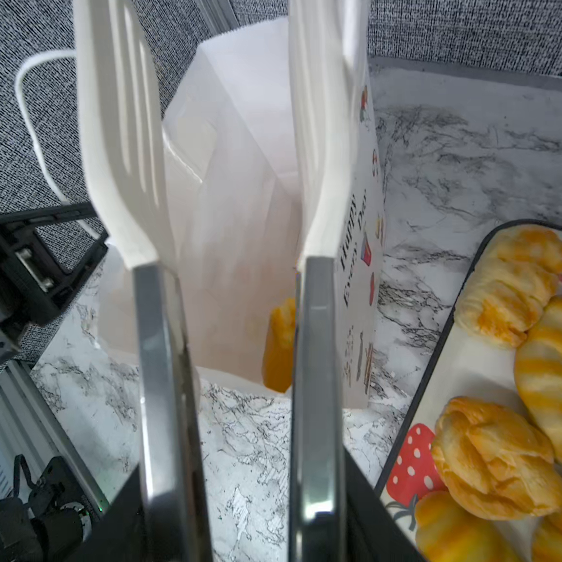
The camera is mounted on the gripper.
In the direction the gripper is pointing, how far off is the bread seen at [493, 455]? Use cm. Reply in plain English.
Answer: 10.7 cm.
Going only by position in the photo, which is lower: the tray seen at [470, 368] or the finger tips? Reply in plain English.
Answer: In the photo, the finger tips appear lower than the tray seen at [470, 368].
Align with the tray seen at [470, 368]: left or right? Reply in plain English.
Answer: Right, no doubt.
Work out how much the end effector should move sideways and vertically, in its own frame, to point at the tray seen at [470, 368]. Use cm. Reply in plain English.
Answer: It's 22.4 cm to the right and 15.2 cm down in the gripper's frame.
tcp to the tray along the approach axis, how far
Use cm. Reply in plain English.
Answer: The tray: 18.1 cm.
